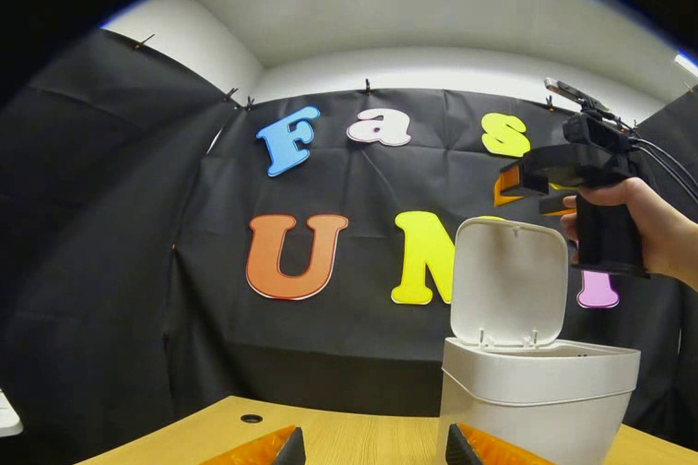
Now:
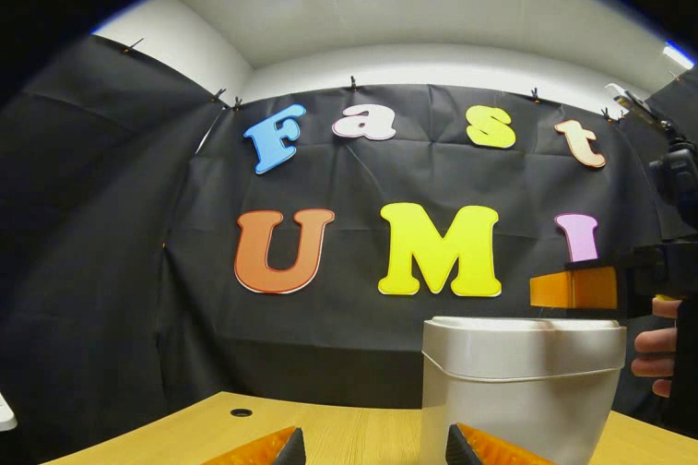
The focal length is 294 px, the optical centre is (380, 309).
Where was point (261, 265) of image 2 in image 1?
[273, 270]
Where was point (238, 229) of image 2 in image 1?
[250, 232]
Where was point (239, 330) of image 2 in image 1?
[249, 335]
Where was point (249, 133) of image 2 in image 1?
[261, 134]
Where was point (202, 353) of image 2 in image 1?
[211, 358]
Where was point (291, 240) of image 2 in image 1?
[304, 245]
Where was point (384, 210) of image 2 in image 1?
[398, 218]
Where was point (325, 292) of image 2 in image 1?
[338, 300]
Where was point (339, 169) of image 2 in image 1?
[354, 174]
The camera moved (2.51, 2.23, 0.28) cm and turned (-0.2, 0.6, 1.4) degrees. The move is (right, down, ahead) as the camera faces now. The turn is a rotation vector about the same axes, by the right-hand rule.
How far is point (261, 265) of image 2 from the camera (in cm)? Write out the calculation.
In image 1: (273, 270)
Lens distortion: too large to triangulate
Estimated depth ≈ 77.8 cm
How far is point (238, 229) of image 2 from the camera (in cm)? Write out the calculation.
In image 1: (250, 232)
Lens distortion: too large to triangulate
Estimated depth ≈ 79.4 cm
